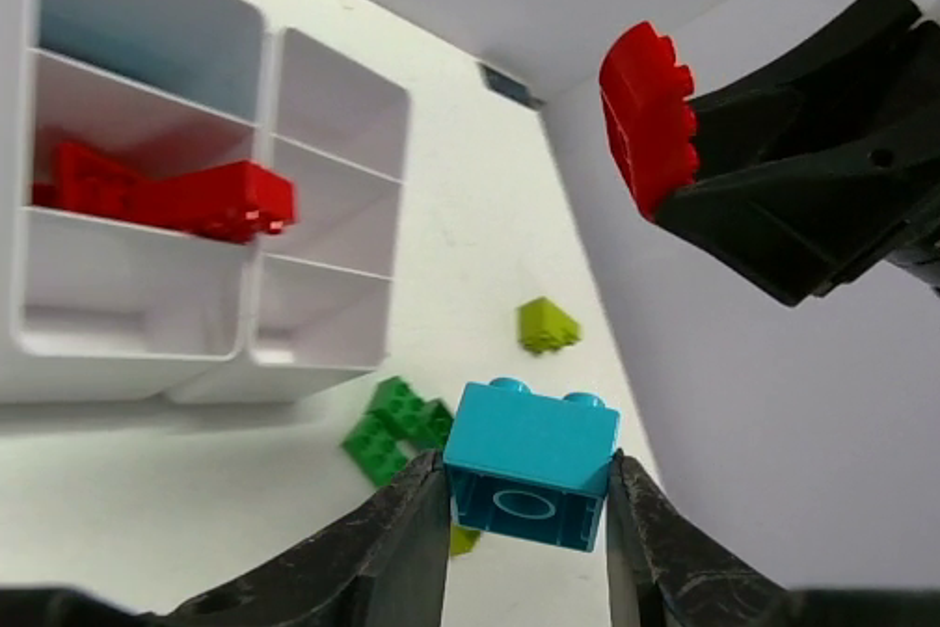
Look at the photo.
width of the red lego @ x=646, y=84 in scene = 2.7 cm
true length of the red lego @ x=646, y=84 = 5.5 cm
